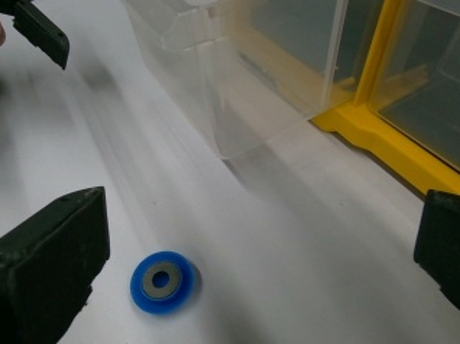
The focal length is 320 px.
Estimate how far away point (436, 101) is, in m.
0.148
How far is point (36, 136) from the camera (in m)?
0.224
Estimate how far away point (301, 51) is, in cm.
14.3
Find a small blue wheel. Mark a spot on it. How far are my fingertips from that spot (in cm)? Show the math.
Where the fingertips would meet: pixel (254, 191), depth ≈ 11.2 cm
Small blue wheel: pixel (162, 279), depth ≈ 14.6 cm
Ahead = object depth − fingertip depth = 14.6 − 11.2 = 3.4 cm
Right of the fingertips ≈ -4.0 cm
Down from the fingertips ≈ 4.3 cm
Total distance = √(ahead² + right² + down²) = √(3.4² + (-4.0)² + 4.3²) = 6.8 cm
